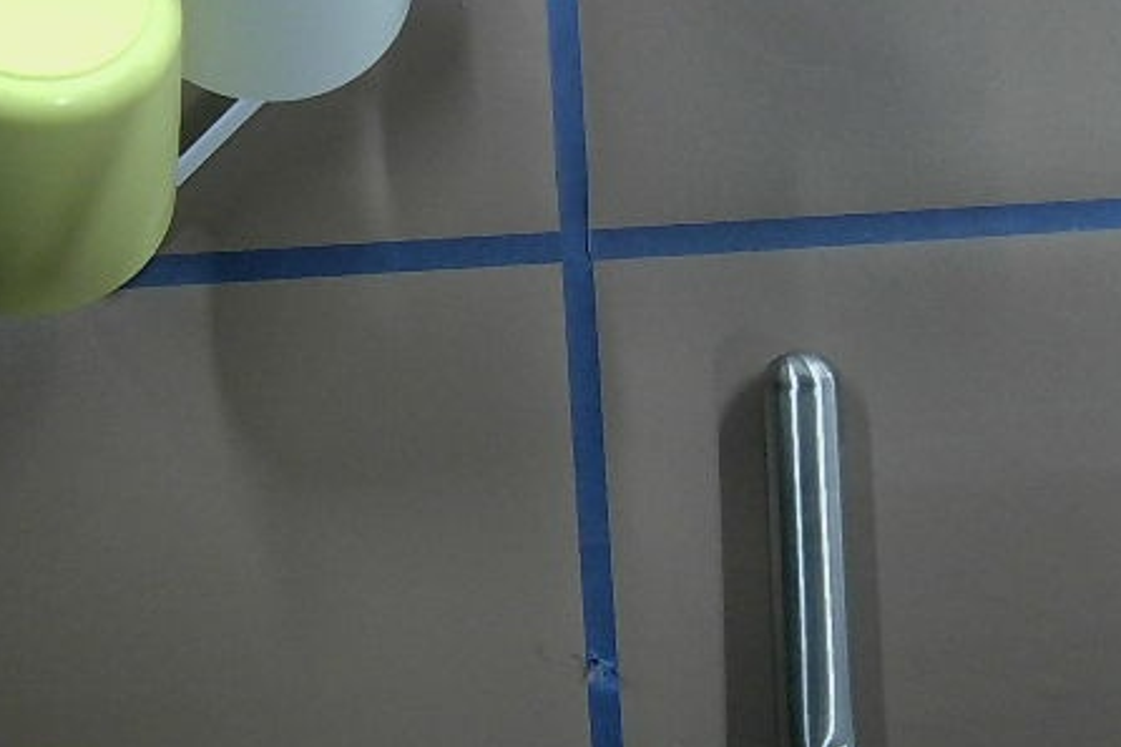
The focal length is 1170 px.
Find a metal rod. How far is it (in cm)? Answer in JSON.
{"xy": [803, 431], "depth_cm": 35.4}
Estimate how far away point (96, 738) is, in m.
0.364
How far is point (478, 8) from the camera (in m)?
0.369
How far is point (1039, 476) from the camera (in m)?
0.370
